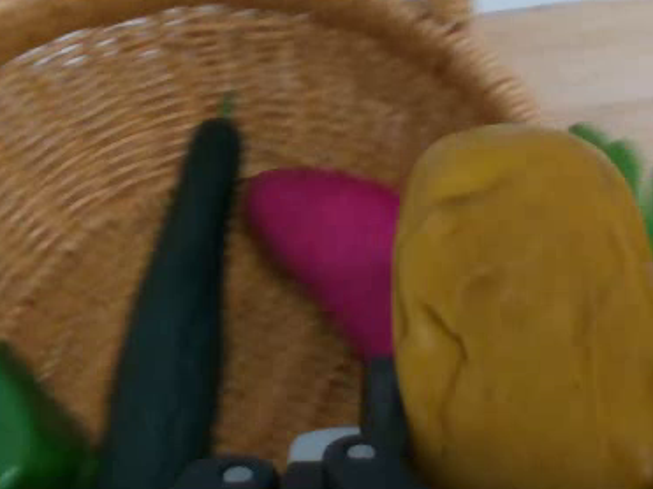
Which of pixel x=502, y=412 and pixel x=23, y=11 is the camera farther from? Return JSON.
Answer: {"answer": "pixel x=23, y=11"}
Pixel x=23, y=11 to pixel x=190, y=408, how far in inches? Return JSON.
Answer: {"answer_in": 5.6}
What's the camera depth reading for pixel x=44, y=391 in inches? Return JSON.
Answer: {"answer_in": 13.3}
